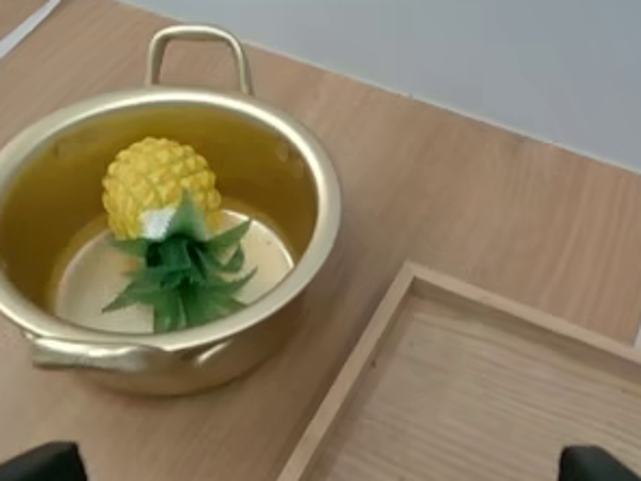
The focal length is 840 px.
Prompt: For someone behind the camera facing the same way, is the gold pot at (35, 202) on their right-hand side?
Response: No

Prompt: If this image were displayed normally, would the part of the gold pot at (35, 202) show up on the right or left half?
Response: Left

